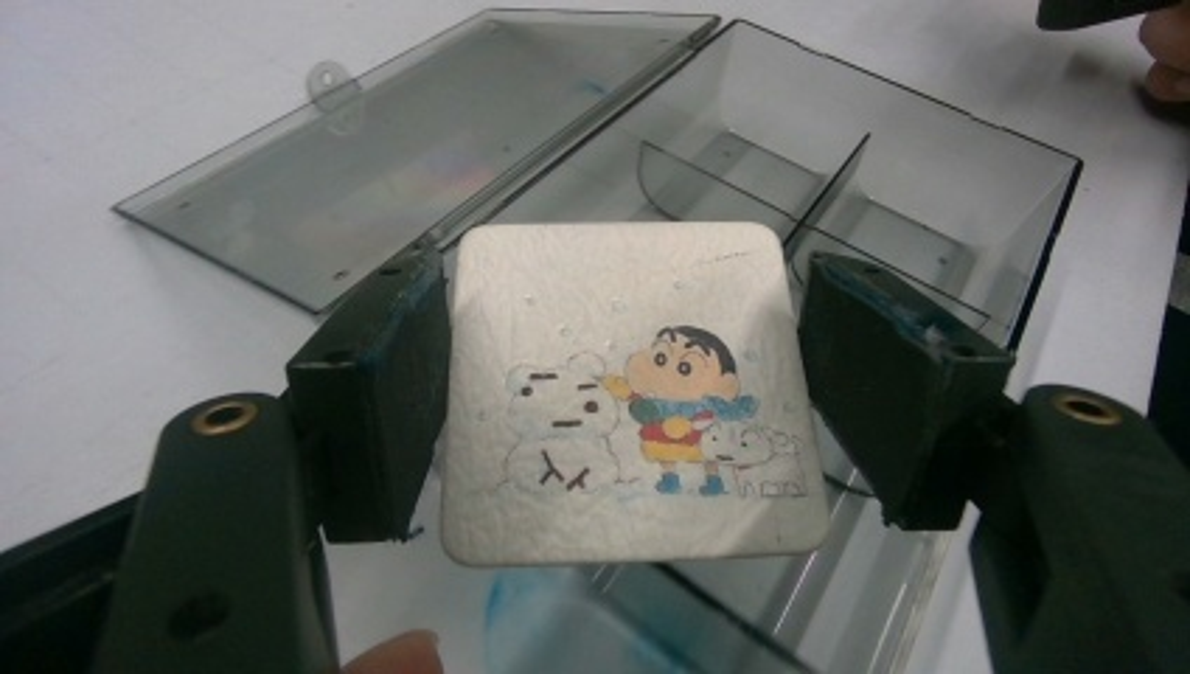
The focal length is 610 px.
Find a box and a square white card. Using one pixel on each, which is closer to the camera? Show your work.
Box: pixel (983, 183), depth ≈ 20.8 cm
Square white card: pixel (618, 422), depth ≈ 8.8 cm
Depths: 8.8 < 20.8
Closer: square white card
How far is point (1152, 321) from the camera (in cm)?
21.1
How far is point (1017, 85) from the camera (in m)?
0.30
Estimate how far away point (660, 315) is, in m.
0.10
